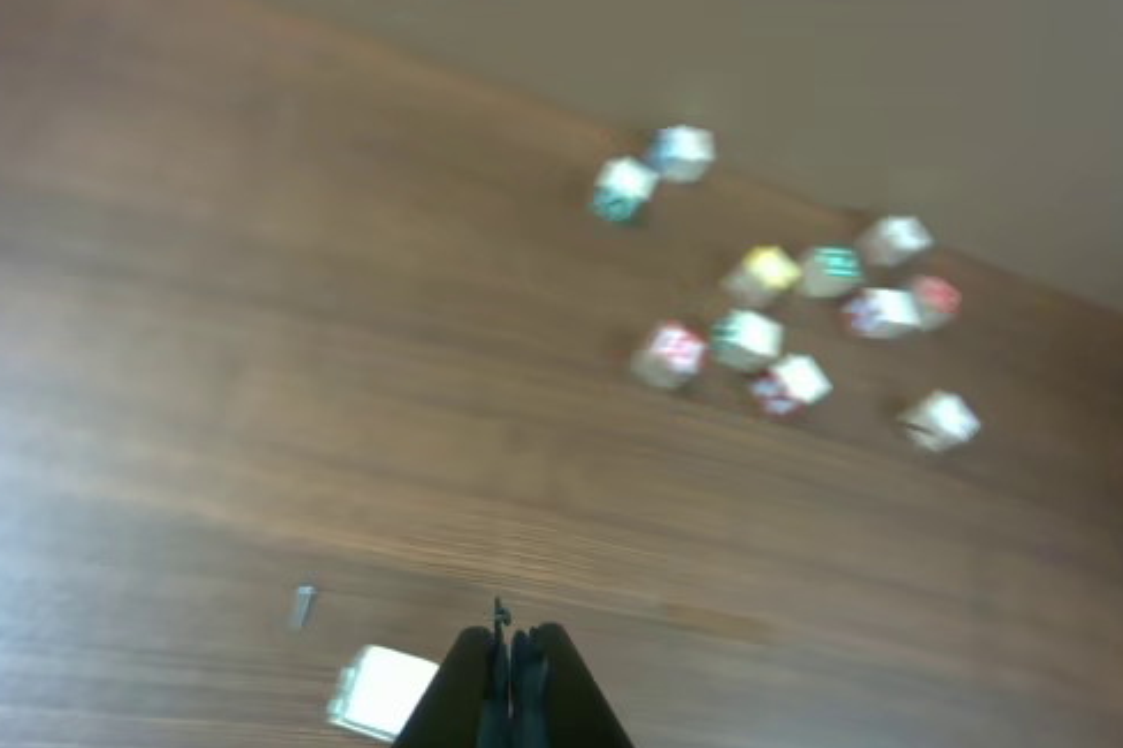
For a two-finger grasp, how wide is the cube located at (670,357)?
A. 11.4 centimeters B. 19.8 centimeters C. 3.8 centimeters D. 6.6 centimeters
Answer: C
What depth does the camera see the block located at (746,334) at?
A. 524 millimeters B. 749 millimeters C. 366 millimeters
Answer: A
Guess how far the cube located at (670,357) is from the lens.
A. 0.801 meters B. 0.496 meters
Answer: B
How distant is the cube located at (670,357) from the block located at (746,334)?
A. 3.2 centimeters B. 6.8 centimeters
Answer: B
